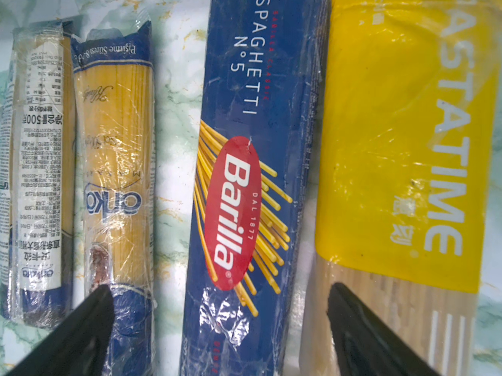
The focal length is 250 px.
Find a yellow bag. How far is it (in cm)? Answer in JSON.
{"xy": [416, 27], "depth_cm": 12.9}
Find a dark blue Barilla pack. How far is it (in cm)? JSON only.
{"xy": [269, 17], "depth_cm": 15.3}
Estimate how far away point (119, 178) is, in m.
0.195
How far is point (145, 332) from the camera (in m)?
0.195
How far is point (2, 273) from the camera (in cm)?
24.1
